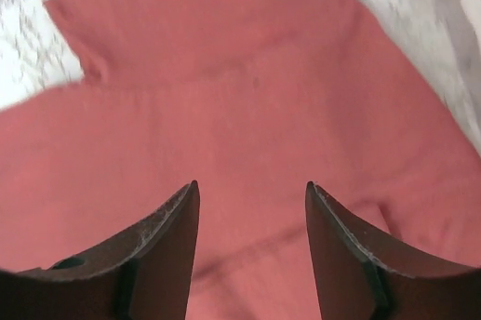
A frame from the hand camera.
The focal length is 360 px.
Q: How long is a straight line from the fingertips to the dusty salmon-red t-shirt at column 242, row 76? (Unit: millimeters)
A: 138 millimeters
